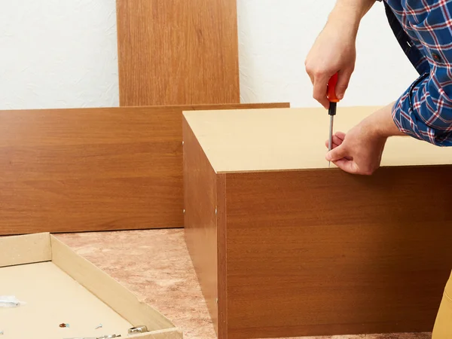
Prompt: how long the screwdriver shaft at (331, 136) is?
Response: 0.10 metres

